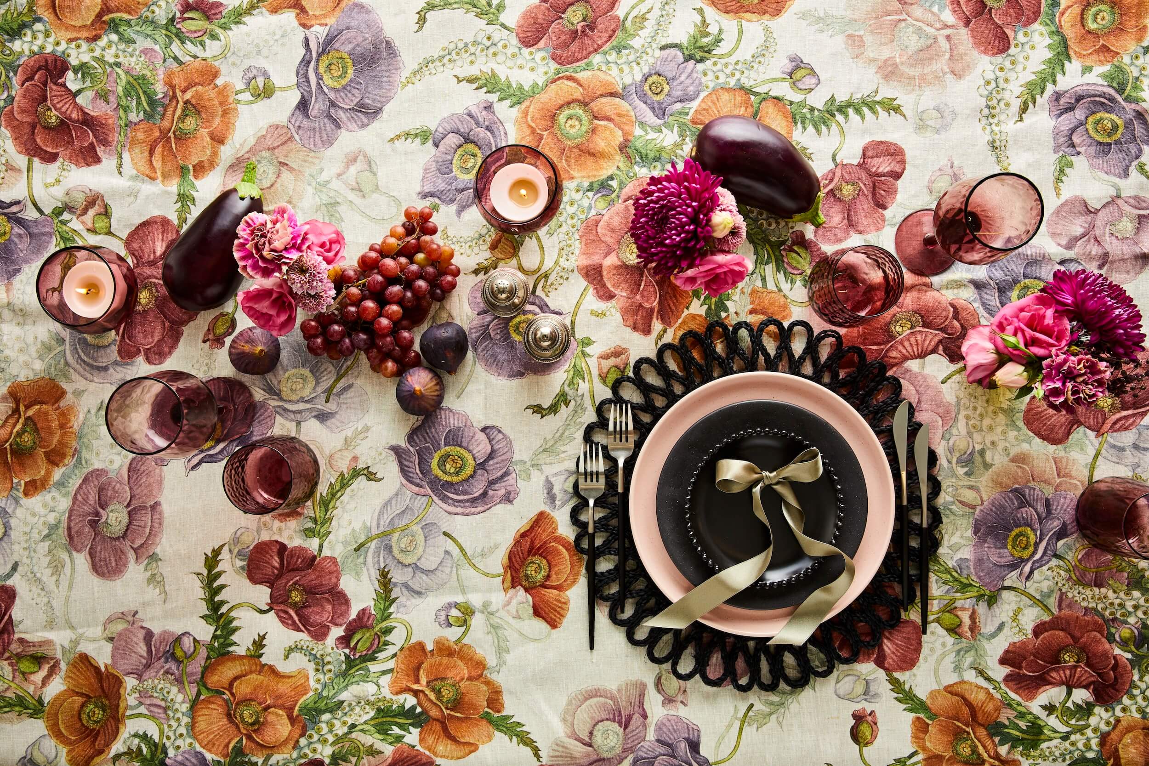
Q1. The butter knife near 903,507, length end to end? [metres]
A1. 0.214 m

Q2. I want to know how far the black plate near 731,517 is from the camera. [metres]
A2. 0.850 m

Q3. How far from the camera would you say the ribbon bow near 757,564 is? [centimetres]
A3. 82.6 cm

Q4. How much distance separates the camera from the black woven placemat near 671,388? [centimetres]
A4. 87.4 cm

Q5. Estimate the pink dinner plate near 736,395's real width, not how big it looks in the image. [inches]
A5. 10.6 in

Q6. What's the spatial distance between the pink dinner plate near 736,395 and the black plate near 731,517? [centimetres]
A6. 12.7 cm

